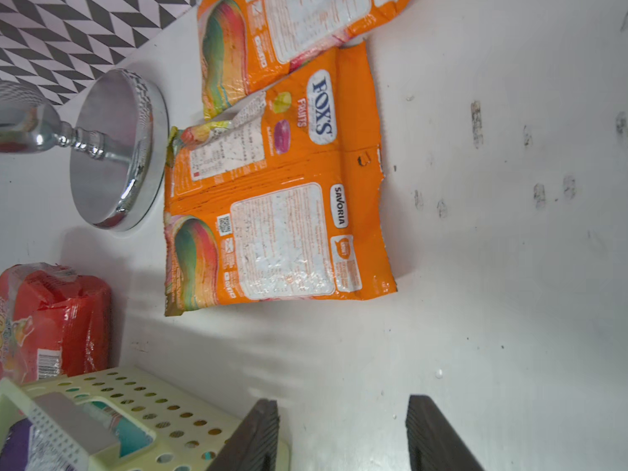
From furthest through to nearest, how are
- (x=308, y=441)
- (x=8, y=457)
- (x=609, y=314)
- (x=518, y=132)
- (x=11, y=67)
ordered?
(x=11, y=67) > (x=8, y=457) > (x=308, y=441) > (x=518, y=132) > (x=609, y=314)

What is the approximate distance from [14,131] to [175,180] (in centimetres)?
14.1

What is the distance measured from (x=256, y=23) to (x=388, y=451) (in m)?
0.248

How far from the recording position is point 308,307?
182mm

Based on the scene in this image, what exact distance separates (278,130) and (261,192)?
1.41 inches

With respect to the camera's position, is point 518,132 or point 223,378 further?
point 223,378

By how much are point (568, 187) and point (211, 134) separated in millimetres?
213

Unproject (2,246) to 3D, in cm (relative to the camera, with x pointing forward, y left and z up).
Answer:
(47.2, 51.9, -1.7)

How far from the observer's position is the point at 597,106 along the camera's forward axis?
0.398ft

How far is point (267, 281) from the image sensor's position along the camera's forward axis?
16.9 cm

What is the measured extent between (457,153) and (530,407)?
11.5 cm

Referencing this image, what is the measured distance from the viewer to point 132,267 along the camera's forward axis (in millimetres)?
277

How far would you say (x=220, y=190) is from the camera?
187 millimetres

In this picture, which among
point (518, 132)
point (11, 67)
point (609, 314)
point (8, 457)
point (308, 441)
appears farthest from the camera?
point (11, 67)

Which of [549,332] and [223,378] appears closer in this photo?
[549,332]

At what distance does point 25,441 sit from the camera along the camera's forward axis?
7.77 inches

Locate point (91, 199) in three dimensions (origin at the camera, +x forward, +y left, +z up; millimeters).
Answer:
(275, 216, 32)

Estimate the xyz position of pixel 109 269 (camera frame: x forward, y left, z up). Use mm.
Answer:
(298, 216, -34)

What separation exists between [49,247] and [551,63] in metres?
0.534

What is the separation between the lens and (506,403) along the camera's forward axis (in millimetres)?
126

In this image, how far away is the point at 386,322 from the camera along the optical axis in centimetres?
15.5

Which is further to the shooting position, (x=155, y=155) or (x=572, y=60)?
(x=155, y=155)

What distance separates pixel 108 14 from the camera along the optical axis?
282mm
